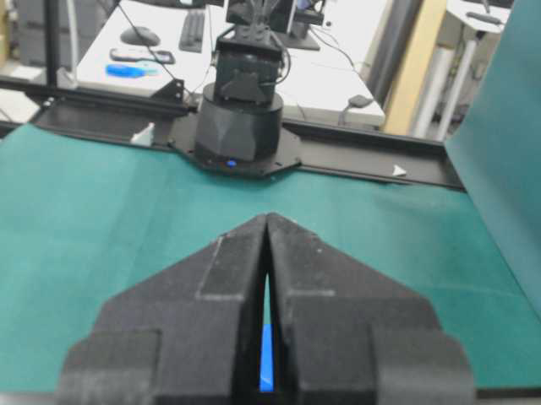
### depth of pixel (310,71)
53.7 inches.

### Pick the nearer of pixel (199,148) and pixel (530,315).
Pixel (530,315).

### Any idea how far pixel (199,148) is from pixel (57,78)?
17.2 inches.

